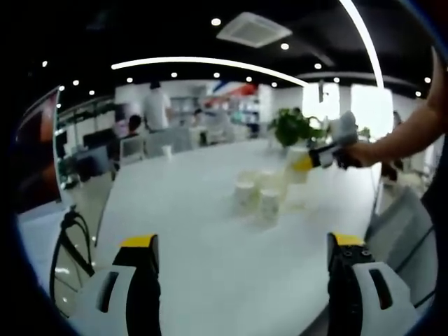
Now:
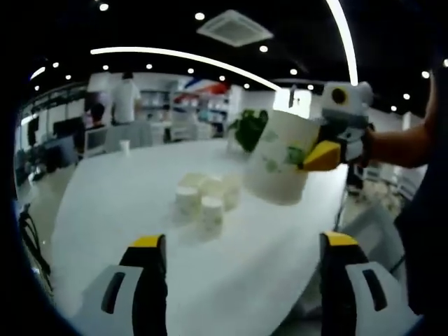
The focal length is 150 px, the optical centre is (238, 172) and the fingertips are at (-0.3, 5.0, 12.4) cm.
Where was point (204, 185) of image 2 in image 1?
[259, 179]
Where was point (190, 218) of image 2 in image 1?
[248, 208]
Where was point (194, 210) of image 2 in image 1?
[251, 201]
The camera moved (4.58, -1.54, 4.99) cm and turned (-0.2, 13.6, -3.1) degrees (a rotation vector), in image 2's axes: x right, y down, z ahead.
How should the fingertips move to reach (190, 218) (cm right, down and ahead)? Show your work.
In image 1: (248, 208)
Lens distortion: too large to triangulate
Depth by eye ≈ 34.3 cm
Right of the camera ≈ -12.1 cm
Down from the camera ≈ 11.3 cm
From the fingertips = (right, down, depth) - fingertips = (-12.1, 11.3, 34.3) - (-0.3, 5.0, 12.4) = (-11.8, 6.3, 21.9) cm
Between the fingers? no
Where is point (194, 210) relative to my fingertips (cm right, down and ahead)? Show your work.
In image 1: (251, 201)
Lens distortion: too large to triangulate
Depth by eye ≈ 34.1 cm
Right of the camera ≈ -10.8 cm
Down from the camera ≈ 9.2 cm
From the fingertips = (right, down, depth) - fingertips = (-10.8, 9.2, 34.1) - (-0.3, 5.0, 12.4) = (-10.5, 4.2, 21.7) cm
Between the fingers? no
